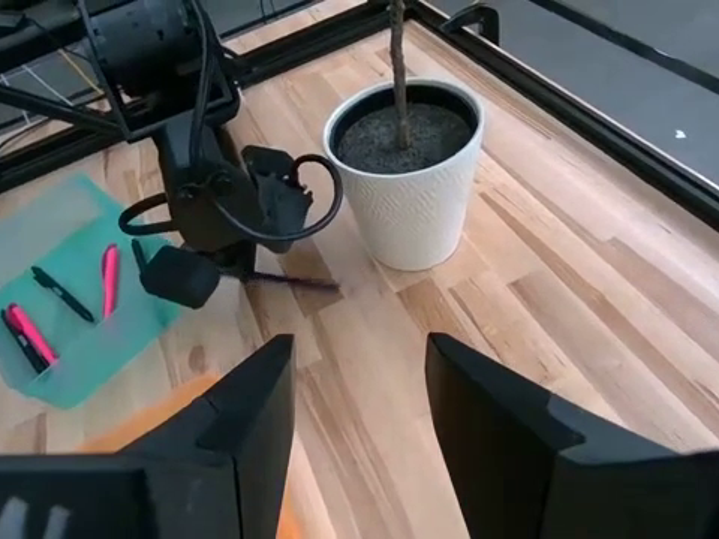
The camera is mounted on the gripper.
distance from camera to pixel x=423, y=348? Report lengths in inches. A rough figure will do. 17 in.
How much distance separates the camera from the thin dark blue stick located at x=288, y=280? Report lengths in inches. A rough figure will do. 20 in.
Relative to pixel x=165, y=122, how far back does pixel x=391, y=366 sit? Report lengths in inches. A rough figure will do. 4 in.
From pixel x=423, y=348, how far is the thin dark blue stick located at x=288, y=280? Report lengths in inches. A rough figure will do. 6 in.
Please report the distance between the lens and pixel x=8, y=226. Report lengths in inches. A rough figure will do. 21 in.
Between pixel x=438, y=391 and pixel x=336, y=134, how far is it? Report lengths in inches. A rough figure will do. 14 in.
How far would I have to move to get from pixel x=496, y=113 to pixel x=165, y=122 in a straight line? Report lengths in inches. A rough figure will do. 17 in.
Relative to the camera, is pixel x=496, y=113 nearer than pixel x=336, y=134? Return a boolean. False
